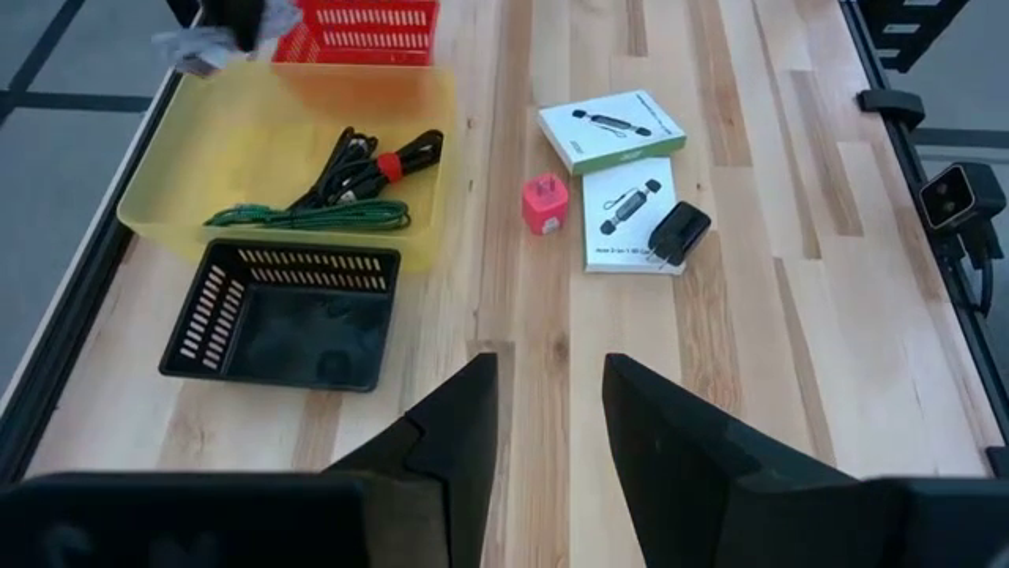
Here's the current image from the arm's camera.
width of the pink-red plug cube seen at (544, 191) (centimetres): 4
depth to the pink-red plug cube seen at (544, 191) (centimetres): 43
